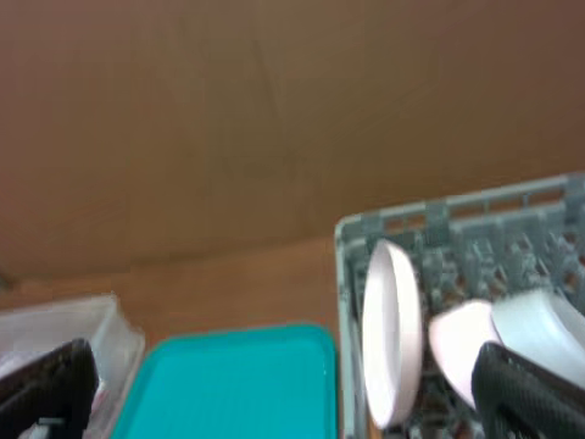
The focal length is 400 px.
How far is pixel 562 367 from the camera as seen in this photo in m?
0.337

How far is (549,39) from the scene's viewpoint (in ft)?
1.719

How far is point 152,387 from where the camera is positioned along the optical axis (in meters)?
0.584

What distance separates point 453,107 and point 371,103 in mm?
122

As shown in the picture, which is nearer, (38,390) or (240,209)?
(38,390)

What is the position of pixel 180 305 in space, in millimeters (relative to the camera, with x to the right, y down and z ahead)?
(-204, 157, 718)

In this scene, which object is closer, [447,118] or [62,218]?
[447,118]

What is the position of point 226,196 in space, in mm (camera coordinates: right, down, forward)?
(-123, -42, 728)

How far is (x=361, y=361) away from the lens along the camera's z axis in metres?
0.470

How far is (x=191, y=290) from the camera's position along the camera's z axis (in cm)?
74.1

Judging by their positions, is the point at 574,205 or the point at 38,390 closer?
the point at 38,390

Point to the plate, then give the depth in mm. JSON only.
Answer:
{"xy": [386, 329], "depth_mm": 444}

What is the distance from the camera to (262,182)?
70.0 centimetres

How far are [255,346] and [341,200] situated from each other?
29.2 centimetres

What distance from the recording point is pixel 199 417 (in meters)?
0.522

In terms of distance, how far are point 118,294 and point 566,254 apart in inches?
30.42

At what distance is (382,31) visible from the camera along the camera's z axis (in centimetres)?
53.6

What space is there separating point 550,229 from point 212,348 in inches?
20.40
